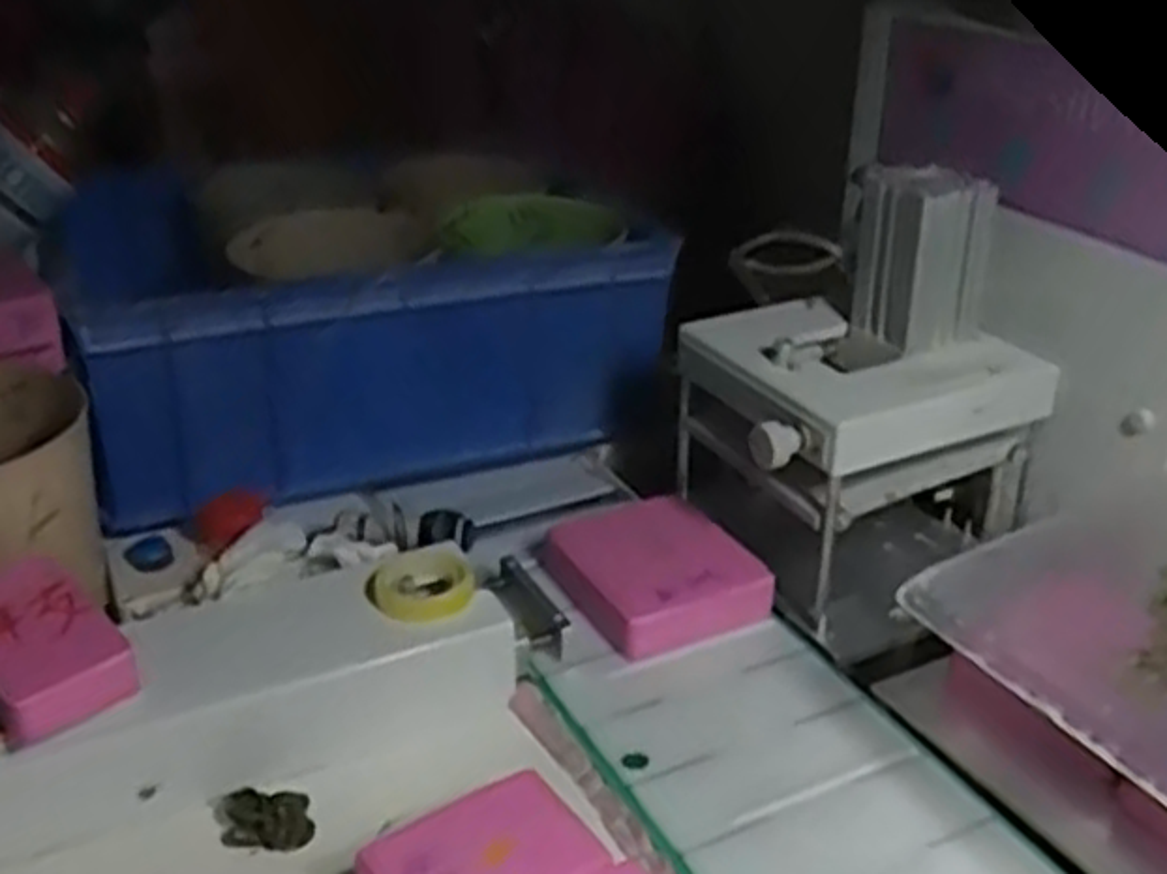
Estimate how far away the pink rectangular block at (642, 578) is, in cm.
56.5
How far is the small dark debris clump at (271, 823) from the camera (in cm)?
45.4
